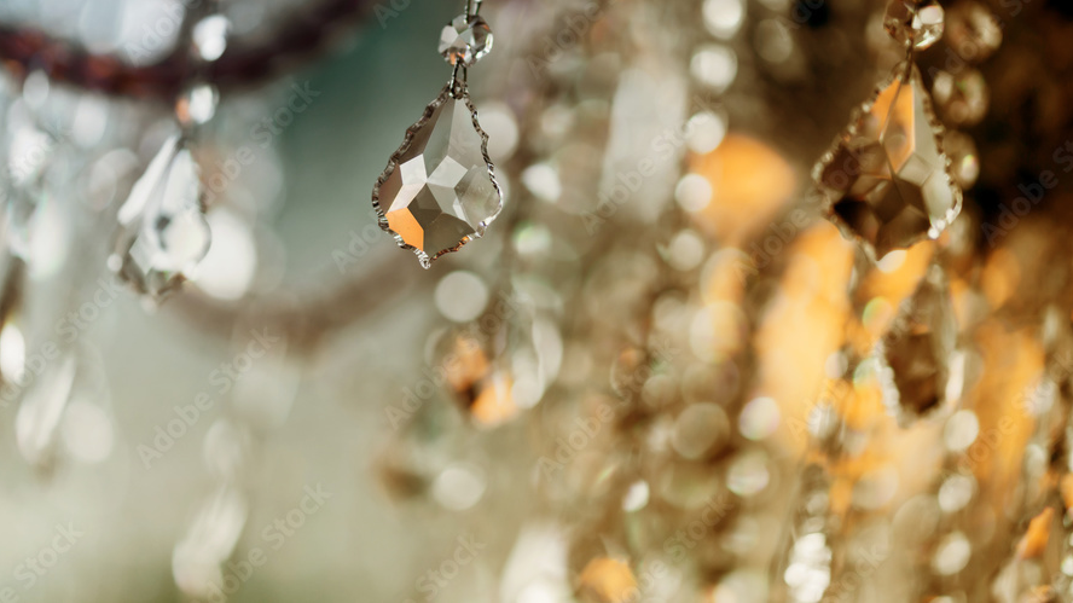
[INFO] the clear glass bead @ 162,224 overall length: 53mm.
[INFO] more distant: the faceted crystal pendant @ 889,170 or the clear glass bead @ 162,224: The clear glass bead.
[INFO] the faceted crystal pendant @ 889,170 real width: 35mm.
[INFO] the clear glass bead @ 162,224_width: 30mm.
